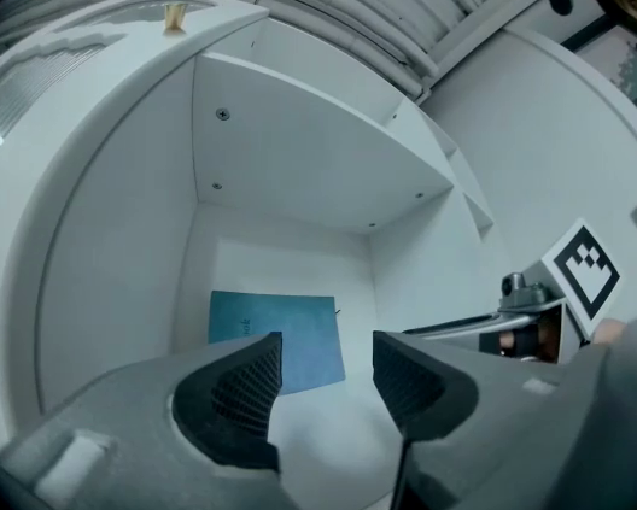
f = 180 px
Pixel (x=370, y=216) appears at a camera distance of 355 mm.
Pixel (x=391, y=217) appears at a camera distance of 361 mm.
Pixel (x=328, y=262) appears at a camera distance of 379 mm.
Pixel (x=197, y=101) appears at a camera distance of 128 mm.
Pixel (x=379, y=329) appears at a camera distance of 377 mm.
